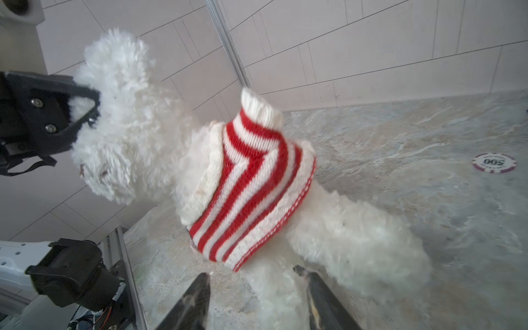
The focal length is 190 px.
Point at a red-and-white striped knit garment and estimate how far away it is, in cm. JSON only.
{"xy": [268, 168], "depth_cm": 12.8}
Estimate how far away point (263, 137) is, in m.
0.13
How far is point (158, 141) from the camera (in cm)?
15.5
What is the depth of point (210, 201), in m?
0.14
